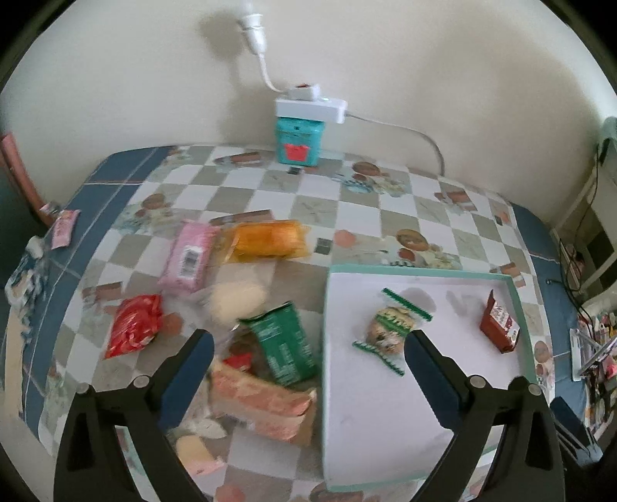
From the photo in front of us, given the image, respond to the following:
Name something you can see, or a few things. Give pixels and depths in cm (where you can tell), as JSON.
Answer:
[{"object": "orange pack", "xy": [266, 241], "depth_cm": 26.0}, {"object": "pale bun", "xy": [237, 297], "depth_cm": 21.7}, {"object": "green round biscuit pack", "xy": [388, 328], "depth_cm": 22.4}, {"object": "red biscuit pack", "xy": [500, 325], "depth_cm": 22.2}, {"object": "small pink packet", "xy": [63, 228]}, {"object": "peach pack", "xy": [261, 401], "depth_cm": 16.5}]

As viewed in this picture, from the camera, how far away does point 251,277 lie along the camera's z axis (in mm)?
274

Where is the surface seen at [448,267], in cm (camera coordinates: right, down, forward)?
(20.2, 0.2, 29.9)

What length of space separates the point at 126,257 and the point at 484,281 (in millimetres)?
526

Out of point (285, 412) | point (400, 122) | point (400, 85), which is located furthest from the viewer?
point (400, 122)

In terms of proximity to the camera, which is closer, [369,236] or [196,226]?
[196,226]

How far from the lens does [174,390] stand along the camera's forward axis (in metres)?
0.064

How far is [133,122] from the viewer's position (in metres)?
0.385

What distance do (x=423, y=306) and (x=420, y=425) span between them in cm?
14.2

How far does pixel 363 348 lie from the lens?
22.2cm

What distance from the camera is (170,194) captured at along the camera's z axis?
0.351m

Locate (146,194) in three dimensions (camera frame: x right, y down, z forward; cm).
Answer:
(-29.9, -13.2, 35.0)

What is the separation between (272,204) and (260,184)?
0.057 meters

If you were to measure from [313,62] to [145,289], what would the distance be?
0.430m

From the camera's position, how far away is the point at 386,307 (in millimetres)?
238

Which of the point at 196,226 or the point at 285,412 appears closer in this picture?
the point at 285,412

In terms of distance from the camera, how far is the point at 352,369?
0.220 m

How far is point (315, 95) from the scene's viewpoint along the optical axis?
0.302 meters
